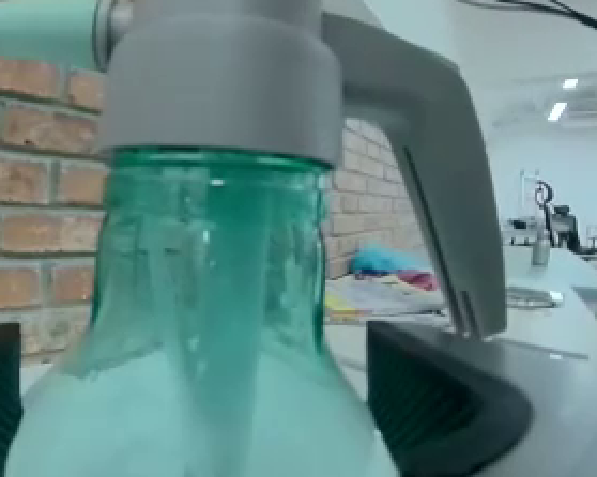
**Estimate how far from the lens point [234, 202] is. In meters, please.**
0.074 m

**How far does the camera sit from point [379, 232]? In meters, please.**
1.205 m

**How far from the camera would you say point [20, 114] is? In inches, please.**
9.2 in

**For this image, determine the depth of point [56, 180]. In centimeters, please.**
28.2 cm

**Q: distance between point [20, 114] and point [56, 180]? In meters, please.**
0.084 m

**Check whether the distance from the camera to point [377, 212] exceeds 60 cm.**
Yes

